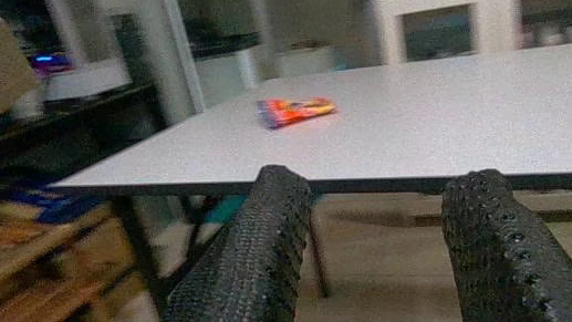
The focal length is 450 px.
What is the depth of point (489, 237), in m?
0.077
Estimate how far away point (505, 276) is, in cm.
6.9
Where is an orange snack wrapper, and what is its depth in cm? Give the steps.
Location: (295, 110)
Edges: (258, 114), (333, 112)
Span in the image = sqrt((333 - 258)^2 + (114 - 112)^2) = 75 px
Actual span ≈ 13.1 cm
Depth = focal length * actual span / span in the image = 450 * 13.1 / 75 = 78.6 cm
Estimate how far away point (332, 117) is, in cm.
75.0
